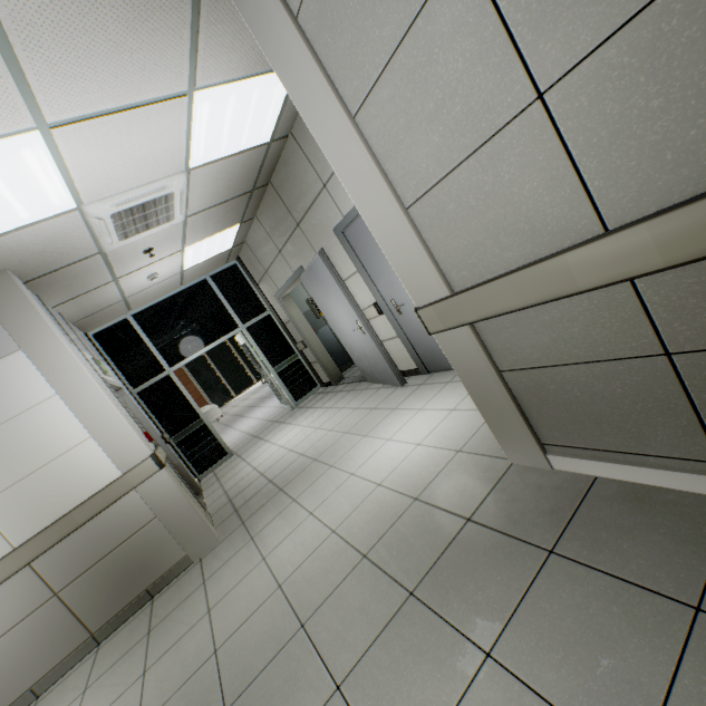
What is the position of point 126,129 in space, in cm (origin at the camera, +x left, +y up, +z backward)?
(165, 163, -261)

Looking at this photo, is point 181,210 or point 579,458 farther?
point 181,210

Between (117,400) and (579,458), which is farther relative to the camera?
(117,400)

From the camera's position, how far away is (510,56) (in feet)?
3.68

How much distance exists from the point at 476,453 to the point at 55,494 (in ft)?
12.1

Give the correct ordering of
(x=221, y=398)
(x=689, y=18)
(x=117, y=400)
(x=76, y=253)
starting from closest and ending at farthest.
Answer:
1. (x=689, y=18)
2. (x=76, y=253)
3. (x=117, y=400)
4. (x=221, y=398)

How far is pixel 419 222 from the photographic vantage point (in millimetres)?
1753

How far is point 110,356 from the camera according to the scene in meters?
6.35

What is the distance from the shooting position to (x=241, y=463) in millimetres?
6089

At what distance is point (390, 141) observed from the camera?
1.62 m

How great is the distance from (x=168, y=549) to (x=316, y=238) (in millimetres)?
3985

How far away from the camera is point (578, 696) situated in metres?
1.11

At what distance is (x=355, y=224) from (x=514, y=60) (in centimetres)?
304

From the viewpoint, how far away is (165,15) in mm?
2023

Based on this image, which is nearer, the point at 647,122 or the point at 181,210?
the point at 647,122

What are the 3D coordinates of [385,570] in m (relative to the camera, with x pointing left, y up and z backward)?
(-0.19, -1.24, -2.04)

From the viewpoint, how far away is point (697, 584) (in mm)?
1184

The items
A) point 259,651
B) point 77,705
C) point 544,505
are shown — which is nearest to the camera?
point 544,505

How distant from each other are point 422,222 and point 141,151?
2.56 metres

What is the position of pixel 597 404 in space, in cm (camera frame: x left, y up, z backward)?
(-108, -23, -158)

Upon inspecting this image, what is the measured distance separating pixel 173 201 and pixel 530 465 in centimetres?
408

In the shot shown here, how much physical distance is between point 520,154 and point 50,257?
4.21 meters

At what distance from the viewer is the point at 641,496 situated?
5.12 ft
